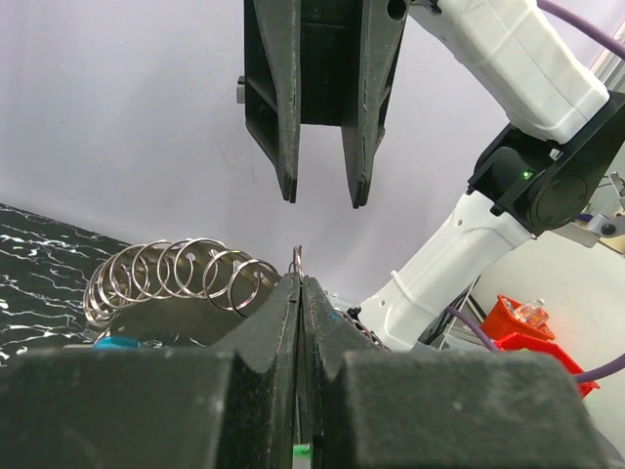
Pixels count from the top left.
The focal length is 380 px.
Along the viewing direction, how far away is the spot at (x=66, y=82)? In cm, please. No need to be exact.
Maybe 55 centimetres.
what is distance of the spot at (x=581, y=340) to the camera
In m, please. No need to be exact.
It's 2.19 metres away.
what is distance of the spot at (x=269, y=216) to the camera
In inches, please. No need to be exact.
Roughly 27 inches from the viewpoint.
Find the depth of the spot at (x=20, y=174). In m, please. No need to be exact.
I'd say 0.60 metres.
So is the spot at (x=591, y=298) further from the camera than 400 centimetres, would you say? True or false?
False.
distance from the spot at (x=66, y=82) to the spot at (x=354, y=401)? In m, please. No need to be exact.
Close to 0.66 metres.
